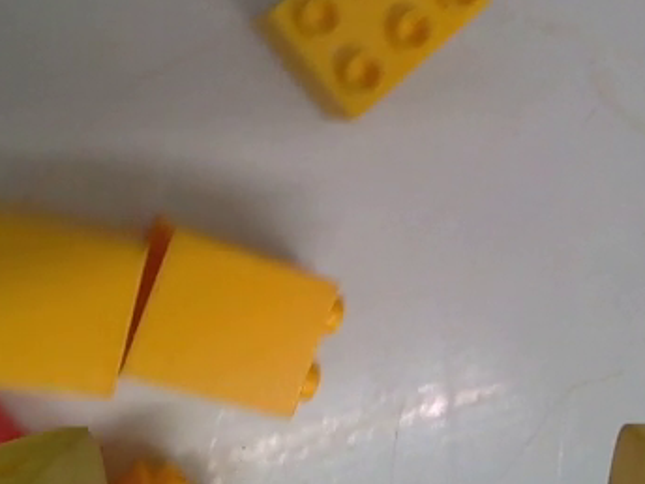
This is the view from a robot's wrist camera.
Q: Will moving the gripper forward by 7 inches undershoot the yellow brick near (383, 8) at the fingertips?
A: no
Q: Considering only vertical motion in the image, which direction moves the gripper toward the yellow brick near (383, 8)?
A: up
